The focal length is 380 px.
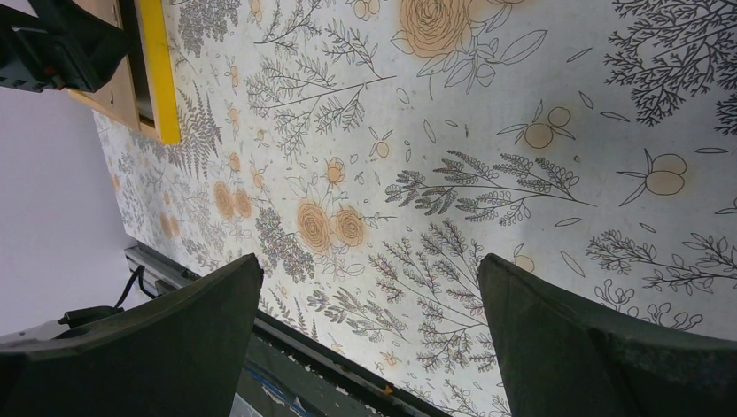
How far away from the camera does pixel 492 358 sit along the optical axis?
20.5 cm

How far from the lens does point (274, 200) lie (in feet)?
1.056

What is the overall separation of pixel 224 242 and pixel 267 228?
10.2cm

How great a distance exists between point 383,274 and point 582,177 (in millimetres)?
136

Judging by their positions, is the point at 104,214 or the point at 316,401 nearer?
the point at 316,401

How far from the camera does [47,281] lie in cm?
70.5

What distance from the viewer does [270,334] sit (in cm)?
39.9

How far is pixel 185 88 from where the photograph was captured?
0.386m

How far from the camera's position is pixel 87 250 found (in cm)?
74.2

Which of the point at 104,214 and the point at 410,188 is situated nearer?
the point at 410,188

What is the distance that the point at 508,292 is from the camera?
0.116 m

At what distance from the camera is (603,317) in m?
0.081

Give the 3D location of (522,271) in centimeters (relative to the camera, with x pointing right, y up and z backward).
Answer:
(4.7, -1.9, -11.7)

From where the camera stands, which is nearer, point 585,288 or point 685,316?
point 685,316

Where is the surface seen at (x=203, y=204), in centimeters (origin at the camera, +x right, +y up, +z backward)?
(-18.6, 0.5, -43.1)

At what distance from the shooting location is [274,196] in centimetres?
32.0

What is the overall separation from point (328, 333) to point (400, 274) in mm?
113

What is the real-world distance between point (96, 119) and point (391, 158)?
2.278 ft

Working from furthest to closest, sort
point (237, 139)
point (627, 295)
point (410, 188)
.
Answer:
point (237, 139), point (410, 188), point (627, 295)

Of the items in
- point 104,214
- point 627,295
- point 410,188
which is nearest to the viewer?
point 627,295

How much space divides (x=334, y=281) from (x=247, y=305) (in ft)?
0.527

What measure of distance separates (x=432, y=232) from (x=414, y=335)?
75mm

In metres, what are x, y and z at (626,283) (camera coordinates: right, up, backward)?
(0.103, -0.030, -0.150)
